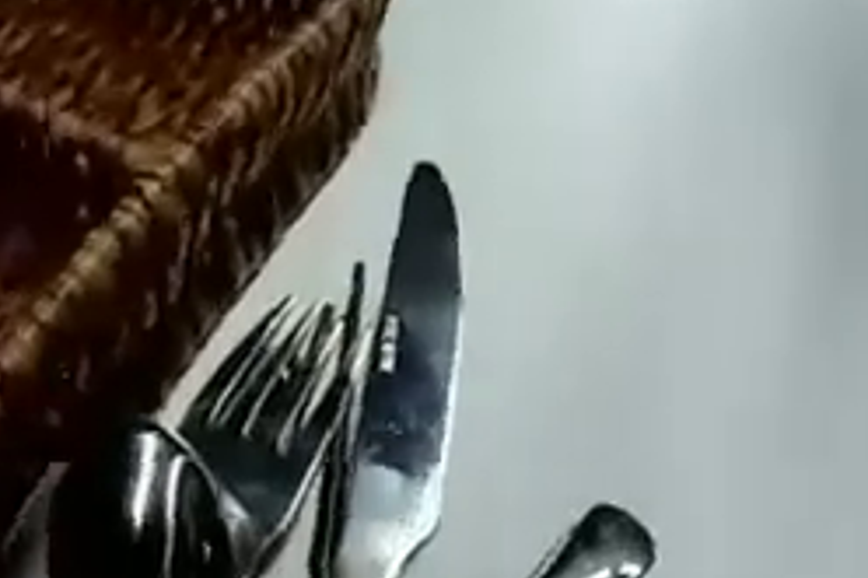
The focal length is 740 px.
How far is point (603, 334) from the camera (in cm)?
18.5
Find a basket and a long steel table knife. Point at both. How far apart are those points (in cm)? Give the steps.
Basket: pixel (75, 64), depth ≈ 20.1 cm
Long steel table knife: pixel (379, 502), depth ≈ 14.4 cm
Difference in the image plane ≈ 14.4 cm
Depth difference = 20.1 − 14.4 = 5.7 cm
Distance = √(difference in the image plane² + depth difference²) = √(14.4² + 5.7²) = 15.5 cm
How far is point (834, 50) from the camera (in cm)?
30.6
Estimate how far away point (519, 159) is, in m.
0.215
